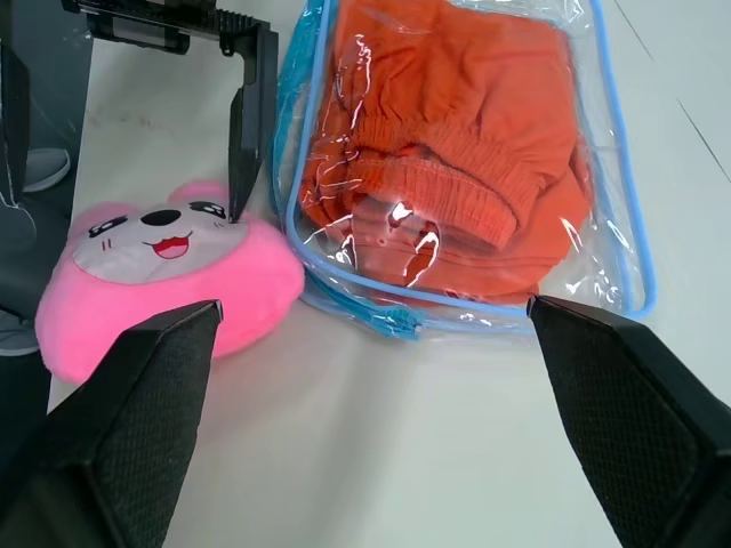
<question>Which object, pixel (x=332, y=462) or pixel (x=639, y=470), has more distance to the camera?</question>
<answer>Pixel (x=332, y=462)</answer>
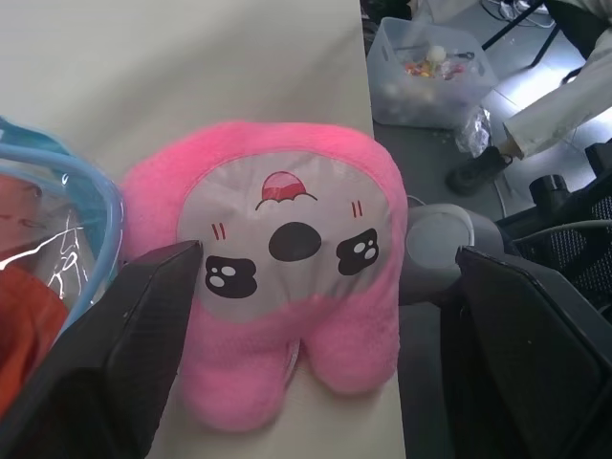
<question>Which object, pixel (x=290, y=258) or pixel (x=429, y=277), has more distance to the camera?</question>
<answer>Pixel (x=429, y=277)</answer>
